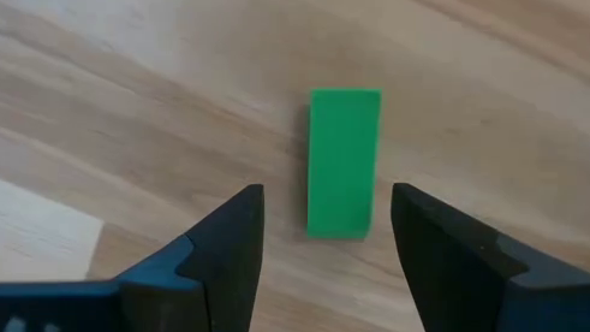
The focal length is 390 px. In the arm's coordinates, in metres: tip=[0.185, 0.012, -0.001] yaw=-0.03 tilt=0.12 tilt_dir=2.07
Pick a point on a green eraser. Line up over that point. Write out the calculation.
Green eraser: at (345, 107)
Going straight down, the gripper lands at: (333, 199)
Gap right in the picture ≈ 0.002 m
Gap up in the picture ≈ 0.026 m
Picture right, in the arm's axes = (cos(yaw), sin(yaw)) = (cos(-0.03), sin(-0.03)) = (1.000, -0.030)
Picture up, in the arm's axes = (-sin(yaw), cos(yaw)) = (0.030, 1.000)
Move = gap right × picture right + gap up × picture up = 0.002 × (1.000, -0.030) + 0.026 × (0.030, 1.000) = (0.003, 0.026) m
Goal = tip + move = (0.185, 0.012) + (0.003, 0.026) = (0.188, 0.038) m
Length of the move = √(0.003² + 0.026²) = 0.026 m
Already lined up (within 0.02 m)? 0.026 ≥ 0.02, so no
